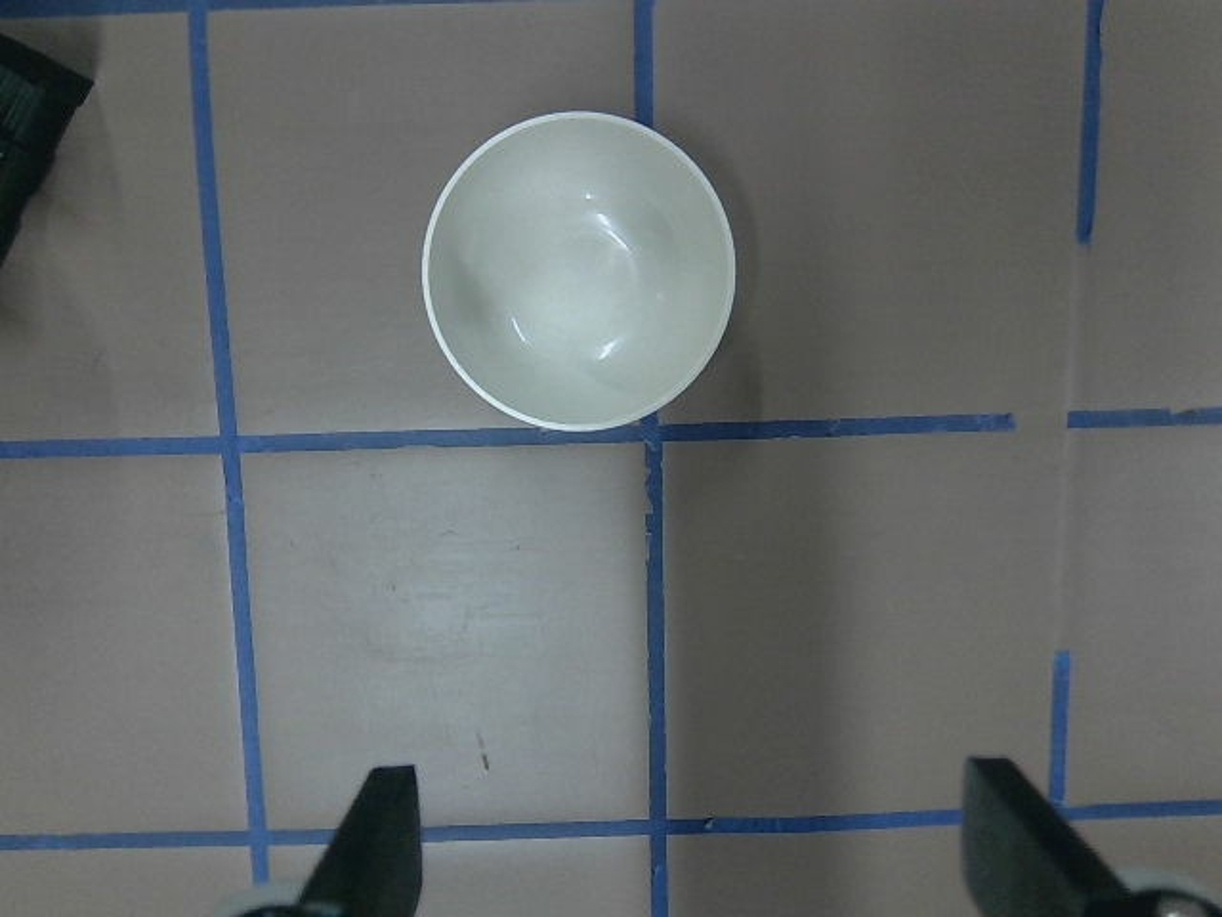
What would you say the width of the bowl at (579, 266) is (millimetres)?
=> Something like 149 millimetres.
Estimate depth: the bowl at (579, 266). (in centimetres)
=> 49 centimetres.
